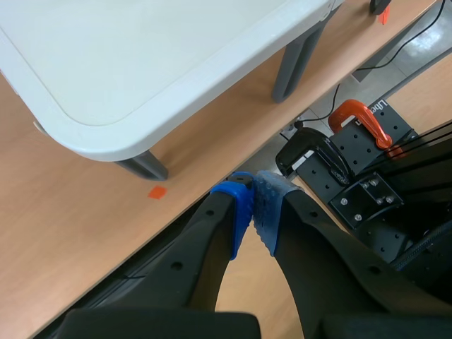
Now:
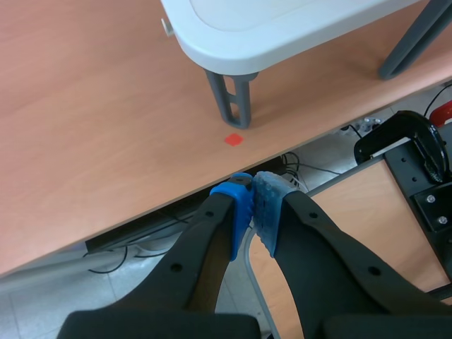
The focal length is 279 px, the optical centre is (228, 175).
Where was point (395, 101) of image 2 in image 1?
[294, 118]
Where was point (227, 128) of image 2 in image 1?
[147, 184]
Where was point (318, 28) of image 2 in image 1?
[189, 103]
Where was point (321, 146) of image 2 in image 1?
[254, 155]
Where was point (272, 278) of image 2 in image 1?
hidden
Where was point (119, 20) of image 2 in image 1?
[4, 99]
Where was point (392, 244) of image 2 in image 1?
hidden
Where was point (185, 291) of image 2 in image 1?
on the gripper
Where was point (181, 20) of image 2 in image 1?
[54, 124]
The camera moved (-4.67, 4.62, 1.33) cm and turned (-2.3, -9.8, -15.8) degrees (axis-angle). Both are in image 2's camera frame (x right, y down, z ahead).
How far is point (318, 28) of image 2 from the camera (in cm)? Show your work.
In image 1: (189, 103)
Lens distortion: small
Corrected for the turn = (189, 103) rotated by (2.3, 9.8, 15.8) degrees = (259, 90)
Shift in y = 90 − 28 = 62 px
Pixels from centre = 90 − 175 = -85 px
Depth = (focal length × move down − pixels from centre × move ahead) ÷ shift = (279 × 4.62 − (-85) × 1.33) ÷ 62 = (1288.98 − (-113.05)) ÷ 62 = 1402.03 ÷ 62 = 22.6 cm
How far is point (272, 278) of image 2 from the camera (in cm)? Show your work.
In image 1: hidden, so can't triangulate
Depth ≈ 39.4 cm
